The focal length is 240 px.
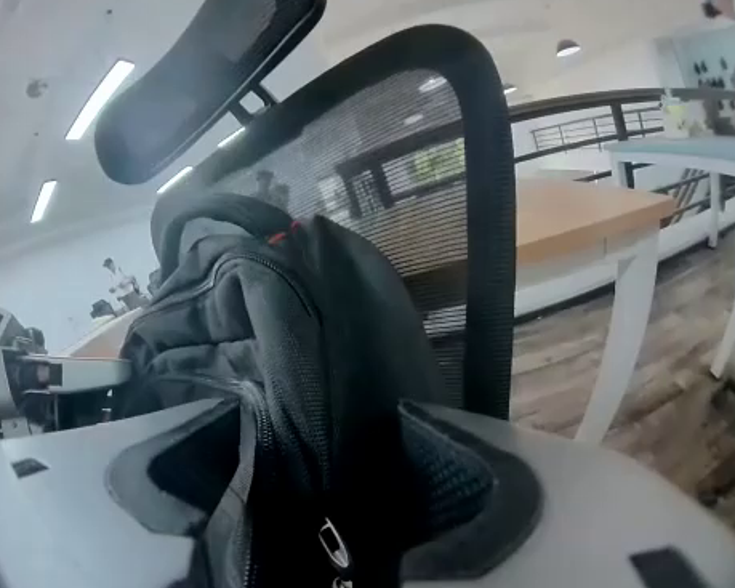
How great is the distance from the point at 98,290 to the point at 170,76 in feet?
20.10

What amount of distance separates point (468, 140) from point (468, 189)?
0.04 metres

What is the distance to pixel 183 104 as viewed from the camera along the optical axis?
0.19m

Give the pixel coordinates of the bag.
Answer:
(281, 308)

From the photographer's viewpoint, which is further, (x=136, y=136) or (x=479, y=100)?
(x=136, y=136)

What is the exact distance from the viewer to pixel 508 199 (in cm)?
17.6

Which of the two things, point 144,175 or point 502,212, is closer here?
point 502,212

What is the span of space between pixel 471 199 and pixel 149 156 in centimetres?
38.0

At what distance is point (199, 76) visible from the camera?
0.18 metres

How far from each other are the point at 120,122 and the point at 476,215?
0.44m

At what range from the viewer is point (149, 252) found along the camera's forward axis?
441.6cm

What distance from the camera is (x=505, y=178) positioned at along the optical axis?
0.569ft

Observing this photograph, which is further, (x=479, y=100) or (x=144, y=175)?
(x=144, y=175)

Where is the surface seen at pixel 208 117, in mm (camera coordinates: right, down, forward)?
(-172, -204, 198)

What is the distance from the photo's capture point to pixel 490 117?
16.4cm

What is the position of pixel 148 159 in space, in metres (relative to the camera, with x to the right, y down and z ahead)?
(-0.280, -0.180, 0.209)

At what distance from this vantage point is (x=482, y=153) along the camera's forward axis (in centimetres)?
17.6

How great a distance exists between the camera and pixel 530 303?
3.868 ft
